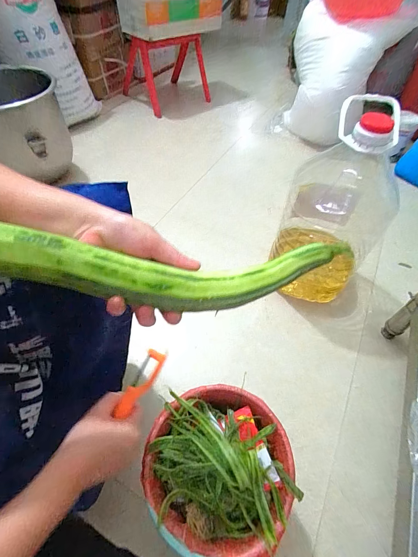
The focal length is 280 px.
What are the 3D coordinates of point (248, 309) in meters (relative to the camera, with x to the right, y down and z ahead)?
(0.122, 0.095, 0.880)

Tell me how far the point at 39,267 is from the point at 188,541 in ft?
1.359

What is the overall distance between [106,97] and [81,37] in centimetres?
35.5

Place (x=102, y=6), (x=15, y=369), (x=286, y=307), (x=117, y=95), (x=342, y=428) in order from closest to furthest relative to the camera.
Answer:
(x=15, y=369) < (x=342, y=428) < (x=286, y=307) < (x=102, y=6) < (x=117, y=95)

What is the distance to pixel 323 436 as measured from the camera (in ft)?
2.211

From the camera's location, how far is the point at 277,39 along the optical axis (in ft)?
6.561

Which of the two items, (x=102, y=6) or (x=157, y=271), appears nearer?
(x=157, y=271)

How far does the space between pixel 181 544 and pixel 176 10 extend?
6.124ft

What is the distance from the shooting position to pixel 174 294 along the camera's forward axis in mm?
270

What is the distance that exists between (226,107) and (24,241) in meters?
1.865

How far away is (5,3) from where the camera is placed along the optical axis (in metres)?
1.131

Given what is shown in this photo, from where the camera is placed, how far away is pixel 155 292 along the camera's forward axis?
0.262 metres

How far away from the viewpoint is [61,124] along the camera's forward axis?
1.152 metres

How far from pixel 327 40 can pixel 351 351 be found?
131.9cm

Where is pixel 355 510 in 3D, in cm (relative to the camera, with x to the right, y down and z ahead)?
(30.9, 48.9, 59.6)

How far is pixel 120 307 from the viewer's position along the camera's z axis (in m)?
0.260

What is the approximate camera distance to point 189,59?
73.94 inches

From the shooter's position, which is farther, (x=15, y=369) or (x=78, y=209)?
(x=15, y=369)

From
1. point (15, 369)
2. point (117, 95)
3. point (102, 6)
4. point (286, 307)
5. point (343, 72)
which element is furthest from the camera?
point (117, 95)

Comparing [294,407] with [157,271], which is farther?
[294,407]

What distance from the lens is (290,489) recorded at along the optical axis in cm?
41.5

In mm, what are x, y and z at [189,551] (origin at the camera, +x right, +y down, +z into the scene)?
(-26, 357, 369)

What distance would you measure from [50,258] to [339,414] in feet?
2.454
